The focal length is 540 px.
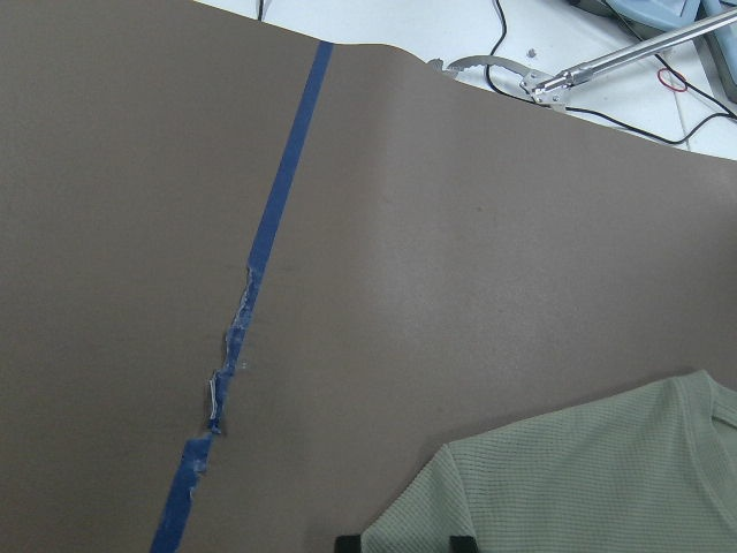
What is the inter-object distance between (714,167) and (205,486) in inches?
16.67

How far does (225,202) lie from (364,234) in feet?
0.258

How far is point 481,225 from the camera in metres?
0.328

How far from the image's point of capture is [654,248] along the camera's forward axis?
0.353m

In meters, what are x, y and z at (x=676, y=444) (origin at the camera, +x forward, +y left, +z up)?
(0.280, -0.161, -0.086)

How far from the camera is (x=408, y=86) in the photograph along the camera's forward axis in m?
0.377

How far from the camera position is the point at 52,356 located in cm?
23.1

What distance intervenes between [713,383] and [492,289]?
13.7cm

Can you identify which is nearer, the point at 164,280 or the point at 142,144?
the point at 164,280

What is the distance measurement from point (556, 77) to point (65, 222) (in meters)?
0.498

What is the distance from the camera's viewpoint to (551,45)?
25.21 inches

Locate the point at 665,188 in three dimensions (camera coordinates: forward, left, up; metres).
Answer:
(0.388, -0.214, 0.066)

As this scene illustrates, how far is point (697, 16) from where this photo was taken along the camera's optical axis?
74.0 centimetres

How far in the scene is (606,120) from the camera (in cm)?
59.2

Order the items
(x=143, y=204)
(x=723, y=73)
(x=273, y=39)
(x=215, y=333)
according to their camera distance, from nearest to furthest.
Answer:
1. (x=215, y=333)
2. (x=143, y=204)
3. (x=273, y=39)
4. (x=723, y=73)

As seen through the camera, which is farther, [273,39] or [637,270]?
[273,39]

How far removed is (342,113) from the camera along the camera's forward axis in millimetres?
349

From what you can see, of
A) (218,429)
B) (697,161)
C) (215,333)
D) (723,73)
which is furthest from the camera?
(723,73)

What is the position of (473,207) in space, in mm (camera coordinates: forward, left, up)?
(334, -65, 45)

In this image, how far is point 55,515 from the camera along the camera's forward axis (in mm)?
201

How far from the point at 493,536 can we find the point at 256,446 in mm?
111

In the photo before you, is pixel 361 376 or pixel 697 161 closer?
pixel 361 376

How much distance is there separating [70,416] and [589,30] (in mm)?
717
